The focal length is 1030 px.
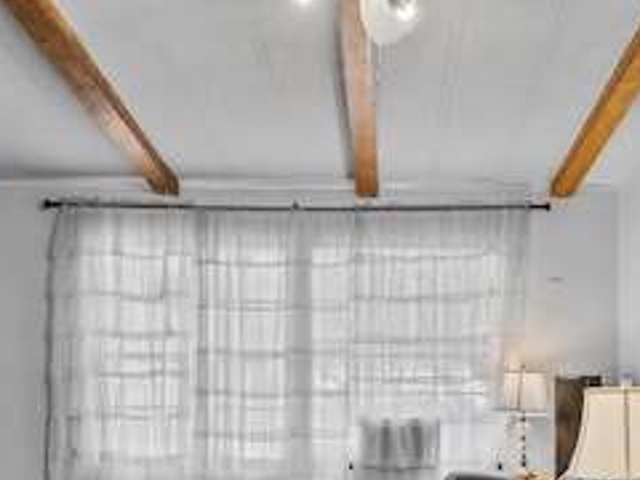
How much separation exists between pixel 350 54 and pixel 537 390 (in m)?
2.53

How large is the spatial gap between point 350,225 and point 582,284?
156cm

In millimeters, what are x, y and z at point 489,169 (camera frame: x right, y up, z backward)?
(1054, 432, -6361)

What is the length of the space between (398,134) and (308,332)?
1540 mm

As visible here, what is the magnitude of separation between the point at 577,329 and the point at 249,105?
270cm

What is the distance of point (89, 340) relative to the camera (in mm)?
6642

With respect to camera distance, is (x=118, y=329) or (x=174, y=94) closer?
(x=174, y=94)

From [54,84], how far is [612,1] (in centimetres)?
263

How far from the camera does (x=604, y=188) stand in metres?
6.67

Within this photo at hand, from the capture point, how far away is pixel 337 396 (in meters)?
6.47

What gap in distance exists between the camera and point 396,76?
486 centimetres

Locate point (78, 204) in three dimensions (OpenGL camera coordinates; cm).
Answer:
(-154, 22, -678)

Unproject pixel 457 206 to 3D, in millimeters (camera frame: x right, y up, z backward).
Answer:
(892, 209, -6620)

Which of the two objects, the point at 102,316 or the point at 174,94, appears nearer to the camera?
the point at 174,94

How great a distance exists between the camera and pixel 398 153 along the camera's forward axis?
238 inches

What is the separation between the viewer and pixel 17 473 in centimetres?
668

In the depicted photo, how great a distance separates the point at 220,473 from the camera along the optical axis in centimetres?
645

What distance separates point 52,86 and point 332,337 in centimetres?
237

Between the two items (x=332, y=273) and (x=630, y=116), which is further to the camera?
(x=332, y=273)

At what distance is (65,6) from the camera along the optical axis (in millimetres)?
4212

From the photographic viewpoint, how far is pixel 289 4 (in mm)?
4155
